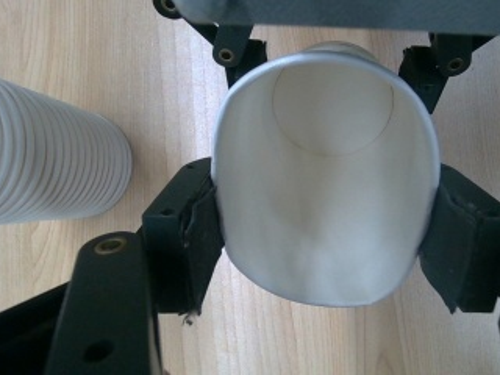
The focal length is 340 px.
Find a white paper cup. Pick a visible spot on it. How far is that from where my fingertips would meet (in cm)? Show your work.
Where the fingertips would meet: at (324, 193), depth ≈ 11.2 cm
White paper cup: at (324, 171), depth ≈ 15.3 cm
Forward = object depth − fingertip depth = 15.3 − 11.2 = 4.1 cm
Right of the fingertips ≈ 0.4 cm
Down from the fingertips ≈ -0.9 cm
Distance = √(forward² + right² + down²) = √(4.1² + 0.4² + (-0.9)²) = 4.2 cm
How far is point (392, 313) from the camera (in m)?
0.214
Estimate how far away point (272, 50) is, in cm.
22.6
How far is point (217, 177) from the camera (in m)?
0.096
